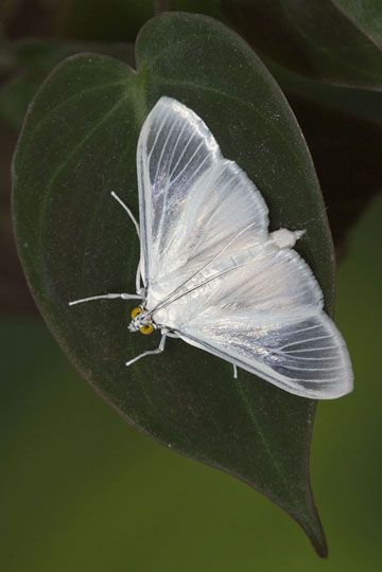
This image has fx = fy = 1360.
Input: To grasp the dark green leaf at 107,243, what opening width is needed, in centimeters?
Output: Probably around 2.5 centimeters.
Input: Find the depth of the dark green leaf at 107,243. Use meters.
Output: Roughly 0.116 meters from the viewpoint.
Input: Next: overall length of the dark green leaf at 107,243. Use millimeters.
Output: Looks like 44 millimeters.
